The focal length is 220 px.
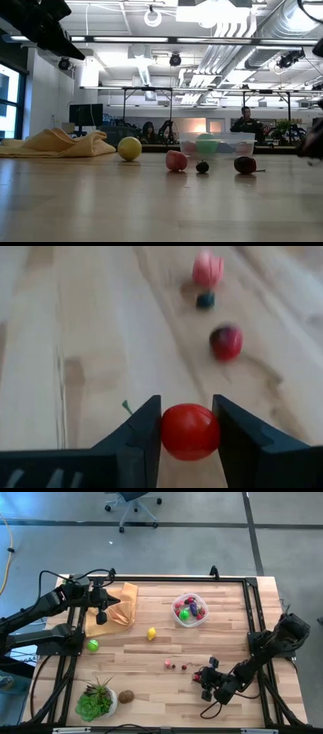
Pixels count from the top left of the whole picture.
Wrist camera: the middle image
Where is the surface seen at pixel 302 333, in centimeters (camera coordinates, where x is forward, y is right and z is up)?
(15.8, 10.5, 2.5)

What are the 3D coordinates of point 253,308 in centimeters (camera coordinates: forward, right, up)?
(17.6, 7.5, 4.8)

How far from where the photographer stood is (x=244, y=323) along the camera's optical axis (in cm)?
16.8

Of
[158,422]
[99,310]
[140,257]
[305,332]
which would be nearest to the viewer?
[158,422]

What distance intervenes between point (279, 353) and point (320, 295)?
7.6cm

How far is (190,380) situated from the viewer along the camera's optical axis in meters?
0.145

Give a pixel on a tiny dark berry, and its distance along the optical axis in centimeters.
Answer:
(205, 300), 17.4 centimeters

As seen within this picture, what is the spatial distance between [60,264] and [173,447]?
23.1 cm

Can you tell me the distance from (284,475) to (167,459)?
80 mm

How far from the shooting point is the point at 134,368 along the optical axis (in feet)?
0.505

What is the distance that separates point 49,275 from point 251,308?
19.8 cm

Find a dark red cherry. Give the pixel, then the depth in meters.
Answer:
(225, 341), 0.140 meters

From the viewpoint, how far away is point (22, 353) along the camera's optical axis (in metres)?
0.170

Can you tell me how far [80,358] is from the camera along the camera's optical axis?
0.163 m

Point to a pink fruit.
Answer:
(208, 268)

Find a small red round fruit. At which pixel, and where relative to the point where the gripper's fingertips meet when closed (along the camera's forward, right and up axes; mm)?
[190, 432], offset (-24, -3, -6)

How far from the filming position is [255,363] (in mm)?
147

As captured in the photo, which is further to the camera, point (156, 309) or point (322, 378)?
point (156, 309)

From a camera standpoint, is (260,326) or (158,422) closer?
(158,422)

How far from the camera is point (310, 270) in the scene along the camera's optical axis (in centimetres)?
19.5

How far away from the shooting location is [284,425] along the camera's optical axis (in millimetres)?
123
